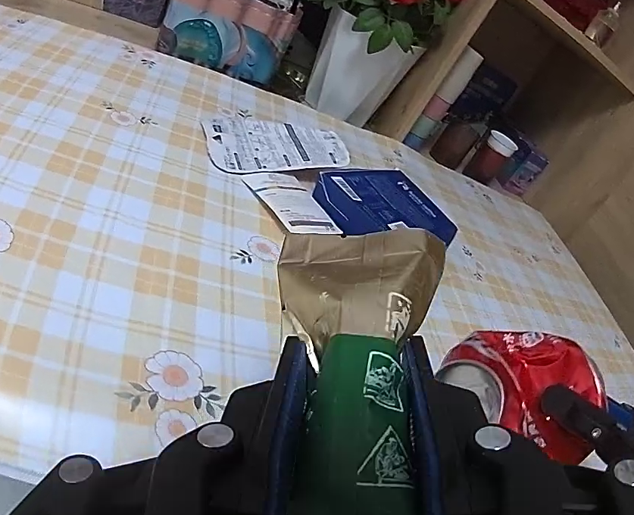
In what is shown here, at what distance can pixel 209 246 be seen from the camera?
0.392 metres

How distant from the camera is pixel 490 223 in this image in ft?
2.426

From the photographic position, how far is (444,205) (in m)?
0.693

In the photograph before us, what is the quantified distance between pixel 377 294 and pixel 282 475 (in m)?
0.064

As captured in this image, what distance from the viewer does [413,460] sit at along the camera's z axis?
9.2cm

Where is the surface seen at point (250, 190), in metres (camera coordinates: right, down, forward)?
(-0.070, -0.069, 0.480)

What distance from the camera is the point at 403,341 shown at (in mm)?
123

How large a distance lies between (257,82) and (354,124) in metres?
0.198

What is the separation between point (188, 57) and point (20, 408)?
1.937ft

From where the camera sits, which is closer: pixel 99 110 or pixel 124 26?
pixel 99 110

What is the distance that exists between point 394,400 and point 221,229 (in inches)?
13.06

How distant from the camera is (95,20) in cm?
66.6

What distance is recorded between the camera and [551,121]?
98.1cm

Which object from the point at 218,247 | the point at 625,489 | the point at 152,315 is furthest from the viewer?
the point at 218,247

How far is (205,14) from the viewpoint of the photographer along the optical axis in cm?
61.7

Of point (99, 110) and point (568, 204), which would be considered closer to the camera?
point (99, 110)

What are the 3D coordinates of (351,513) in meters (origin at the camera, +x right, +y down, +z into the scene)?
(0.006, 0.050, 0.081)

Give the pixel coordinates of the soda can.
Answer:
[521,384]
